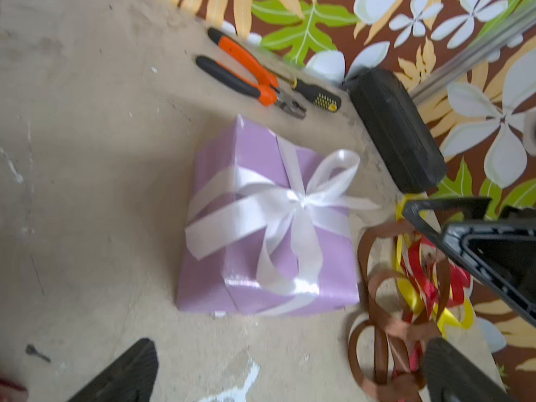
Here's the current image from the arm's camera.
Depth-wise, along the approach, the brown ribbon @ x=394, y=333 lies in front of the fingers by 158 millimetres.
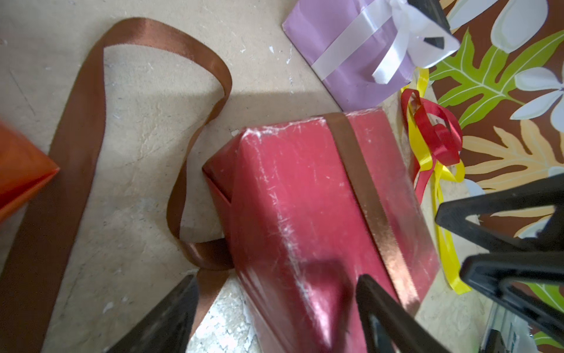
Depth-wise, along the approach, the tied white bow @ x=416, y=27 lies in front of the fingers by 181 millimetres.
